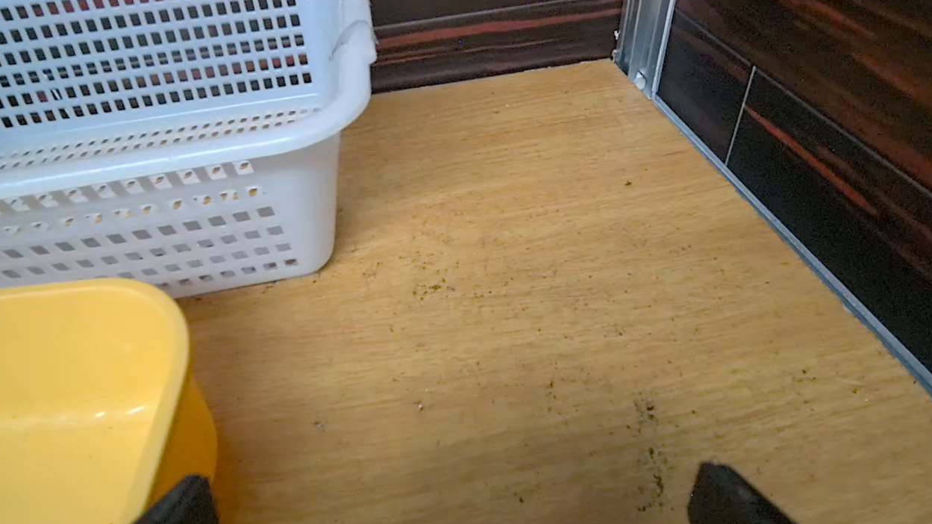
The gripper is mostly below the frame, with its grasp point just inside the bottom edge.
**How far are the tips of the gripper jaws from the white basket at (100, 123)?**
42.2cm

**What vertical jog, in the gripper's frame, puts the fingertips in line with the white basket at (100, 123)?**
3.1cm down

